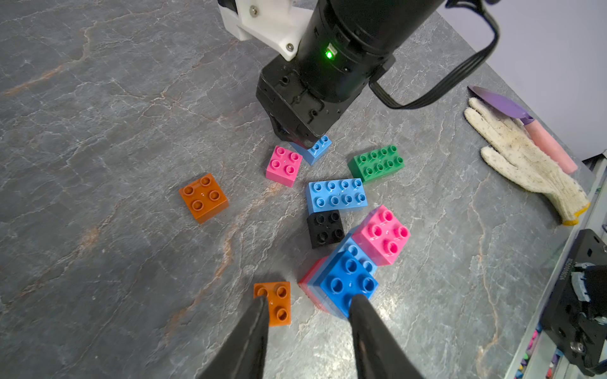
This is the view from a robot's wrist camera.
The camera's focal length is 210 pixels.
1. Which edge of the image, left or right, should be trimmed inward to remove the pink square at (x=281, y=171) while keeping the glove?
left
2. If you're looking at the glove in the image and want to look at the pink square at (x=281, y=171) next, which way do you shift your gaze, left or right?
left
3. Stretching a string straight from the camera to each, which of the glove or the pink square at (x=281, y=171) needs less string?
the pink square
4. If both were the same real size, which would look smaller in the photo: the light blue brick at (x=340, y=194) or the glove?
the glove
